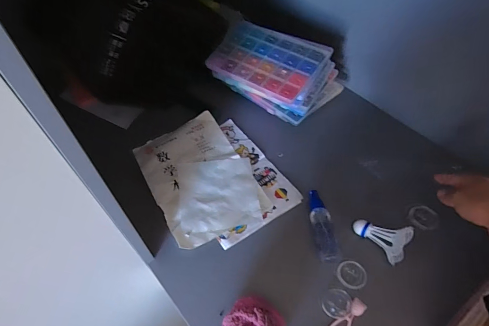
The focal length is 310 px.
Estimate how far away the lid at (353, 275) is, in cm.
46.2
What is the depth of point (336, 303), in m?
0.444
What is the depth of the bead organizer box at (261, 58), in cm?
57.5
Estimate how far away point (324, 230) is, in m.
0.506
